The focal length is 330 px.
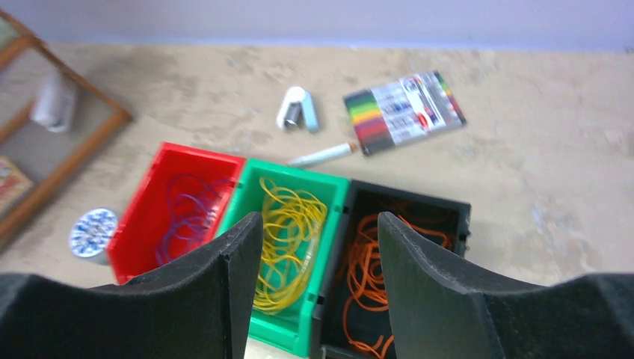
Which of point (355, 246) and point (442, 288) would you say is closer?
point (442, 288)

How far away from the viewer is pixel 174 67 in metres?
0.572

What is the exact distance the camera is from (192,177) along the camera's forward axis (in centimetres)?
43.4

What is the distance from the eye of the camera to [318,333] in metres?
0.297

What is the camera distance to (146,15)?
0.562 metres

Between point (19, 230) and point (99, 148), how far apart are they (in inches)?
6.37

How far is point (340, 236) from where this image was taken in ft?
1.034

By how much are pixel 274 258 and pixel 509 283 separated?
13.37 inches

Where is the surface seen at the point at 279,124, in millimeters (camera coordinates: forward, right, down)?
(456, -61, -84)

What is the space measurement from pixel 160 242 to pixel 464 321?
1.389 ft

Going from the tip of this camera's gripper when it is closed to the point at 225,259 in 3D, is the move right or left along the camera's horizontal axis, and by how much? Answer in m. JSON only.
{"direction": "left", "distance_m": 0.026}

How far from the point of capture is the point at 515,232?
1.199 feet

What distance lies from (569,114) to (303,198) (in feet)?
1.173

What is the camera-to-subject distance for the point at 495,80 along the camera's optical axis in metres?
0.453

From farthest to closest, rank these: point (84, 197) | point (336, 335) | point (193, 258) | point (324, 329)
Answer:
point (84, 197) > point (336, 335) > point (324, 329) > point (193, 258)

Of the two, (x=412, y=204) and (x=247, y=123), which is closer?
(x=412, y=204)

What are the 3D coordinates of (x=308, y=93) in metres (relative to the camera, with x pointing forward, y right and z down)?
(0.467, -0.021, -0.132)

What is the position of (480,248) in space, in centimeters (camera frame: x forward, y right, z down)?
(36.4, 17.7, 7.2)

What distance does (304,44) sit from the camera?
0.541 m

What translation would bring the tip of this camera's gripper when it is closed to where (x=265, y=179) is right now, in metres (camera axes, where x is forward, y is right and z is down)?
(0.221, -0.064, -0.022)

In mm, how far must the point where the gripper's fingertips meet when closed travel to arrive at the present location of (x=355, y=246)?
222

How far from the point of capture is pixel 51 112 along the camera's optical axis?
0.498 metres

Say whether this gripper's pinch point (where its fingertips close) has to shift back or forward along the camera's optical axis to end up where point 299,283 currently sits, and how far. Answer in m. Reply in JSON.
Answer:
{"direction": "forward", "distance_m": 0.175}

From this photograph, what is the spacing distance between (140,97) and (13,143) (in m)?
0.226

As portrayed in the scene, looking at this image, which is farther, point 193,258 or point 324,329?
point 324,329

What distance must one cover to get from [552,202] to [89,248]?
0.534 meters

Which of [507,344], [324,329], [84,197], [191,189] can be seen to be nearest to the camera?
[507,344]
